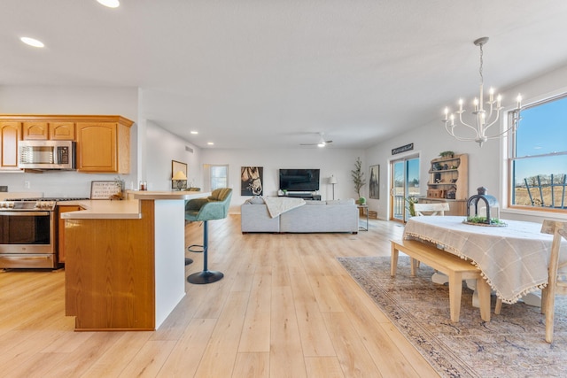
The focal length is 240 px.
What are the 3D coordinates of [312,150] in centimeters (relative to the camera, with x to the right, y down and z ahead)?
(110, -149, 901)

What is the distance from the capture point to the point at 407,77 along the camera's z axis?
317 cm

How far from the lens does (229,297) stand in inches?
89.4

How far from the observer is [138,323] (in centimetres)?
175

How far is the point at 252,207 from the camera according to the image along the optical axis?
17.1 feet

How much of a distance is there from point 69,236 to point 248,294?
60.2 inches

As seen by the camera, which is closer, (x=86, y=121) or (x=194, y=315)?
(x=194, y=315)

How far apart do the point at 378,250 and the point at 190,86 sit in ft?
12.9

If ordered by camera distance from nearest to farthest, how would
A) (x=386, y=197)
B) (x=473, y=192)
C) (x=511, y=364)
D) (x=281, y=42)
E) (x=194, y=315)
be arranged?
(x=511, y=364), (x=194, y=315), (x=281, y=42), (x=473, y=192), (x=386, y=197)

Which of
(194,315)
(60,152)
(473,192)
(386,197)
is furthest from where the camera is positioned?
(386,197)

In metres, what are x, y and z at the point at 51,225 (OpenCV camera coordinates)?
(-2.86, 0.45, 2.92)

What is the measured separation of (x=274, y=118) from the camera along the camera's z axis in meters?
5.12

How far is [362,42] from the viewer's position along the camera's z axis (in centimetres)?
239

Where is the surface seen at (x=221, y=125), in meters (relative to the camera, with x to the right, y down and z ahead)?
(-1.50, -1.54, 5.68)

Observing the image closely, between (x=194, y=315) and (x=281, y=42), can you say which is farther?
(x=281, y=42)

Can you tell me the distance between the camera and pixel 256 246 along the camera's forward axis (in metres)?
4.18

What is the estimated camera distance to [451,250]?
202 cm

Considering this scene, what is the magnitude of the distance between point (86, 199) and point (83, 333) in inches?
85.3

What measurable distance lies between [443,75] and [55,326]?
189 inches

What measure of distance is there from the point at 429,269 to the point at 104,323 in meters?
3.43

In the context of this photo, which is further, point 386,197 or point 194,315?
point 386,197

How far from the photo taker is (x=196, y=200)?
3.23 m

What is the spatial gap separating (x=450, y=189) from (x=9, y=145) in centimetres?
720
